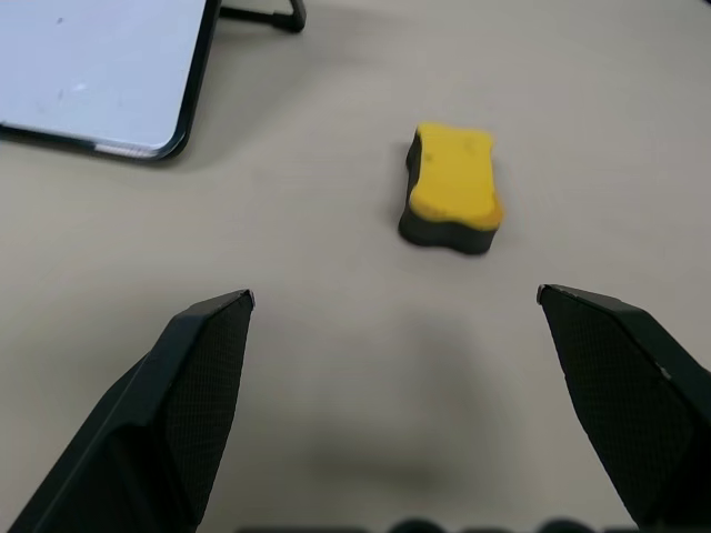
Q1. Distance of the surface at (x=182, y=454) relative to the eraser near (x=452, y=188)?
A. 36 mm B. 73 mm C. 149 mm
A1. C.

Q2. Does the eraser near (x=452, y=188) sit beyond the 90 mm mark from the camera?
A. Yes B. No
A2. A.

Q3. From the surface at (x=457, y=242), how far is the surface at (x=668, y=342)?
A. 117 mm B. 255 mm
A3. A.

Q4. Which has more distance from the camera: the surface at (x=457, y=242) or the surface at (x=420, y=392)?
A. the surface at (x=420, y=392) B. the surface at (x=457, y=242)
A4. B.

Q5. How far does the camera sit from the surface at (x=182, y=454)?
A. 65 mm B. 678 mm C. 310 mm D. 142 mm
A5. A.

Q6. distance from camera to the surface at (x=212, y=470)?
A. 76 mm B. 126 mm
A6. A.

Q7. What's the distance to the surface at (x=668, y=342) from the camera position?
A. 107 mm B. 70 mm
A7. B.

